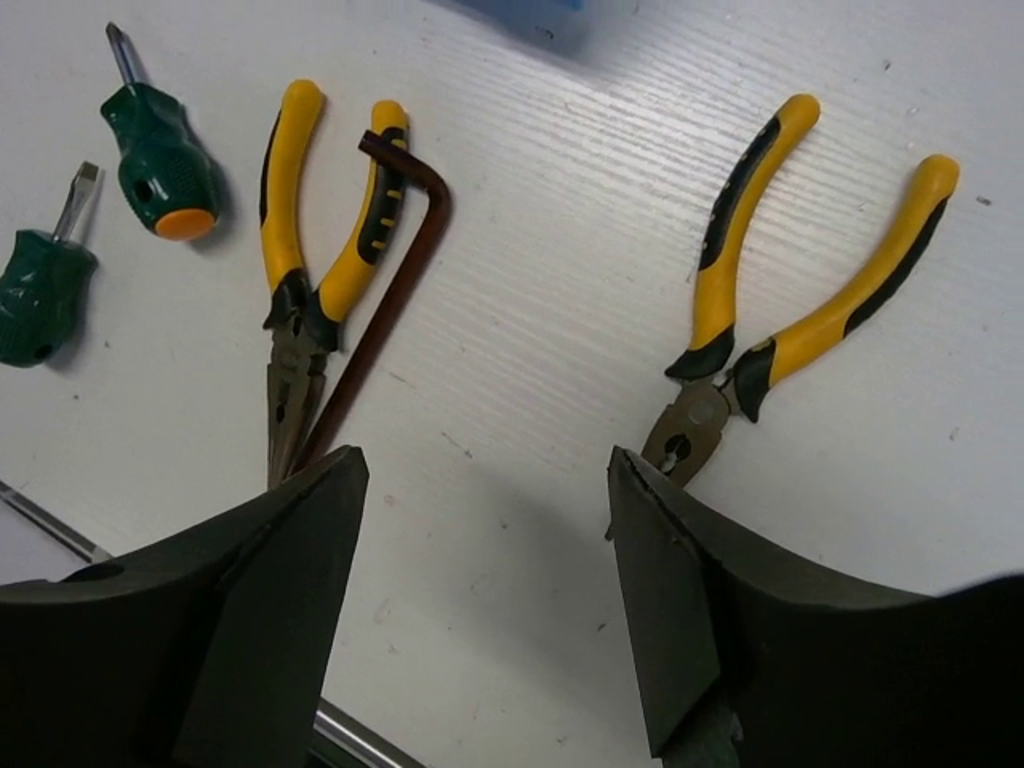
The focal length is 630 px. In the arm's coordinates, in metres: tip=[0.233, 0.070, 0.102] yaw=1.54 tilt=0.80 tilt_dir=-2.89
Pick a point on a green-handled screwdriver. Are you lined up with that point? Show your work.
Green-handled screwdriver: pixel (48, 272)
Going straight down, the gripper lands at: (561, 408)
Gap right in the image ≈ -0.224 m
Gap up in the image ≈ 0.050 m
Image right, in the arm's axes = (cos(yaw), sin(yaw)) = (cos(1.54), sin(1.54)) = (0.031, 1.000)
Image up, in the arm's axes = (-sin(yaw), cos(yaw)) = (-1.000, 0.031)
Move = gap right × image right + gap up × image up = -0.224 × (0.031, 1.000) + 0.050 × (-1.000, 0.031) = (-0.057, -0.222) m
New position = tip + move = (0.233, 0.070) + (-0.057, -0.222) = (0.176, -0.152) m
Length of the move = √((-0.057)² + (-0.222)²) = 0.229 m
Lined up (within 0.02 m)? 0.229 ≥ 0.02, so no
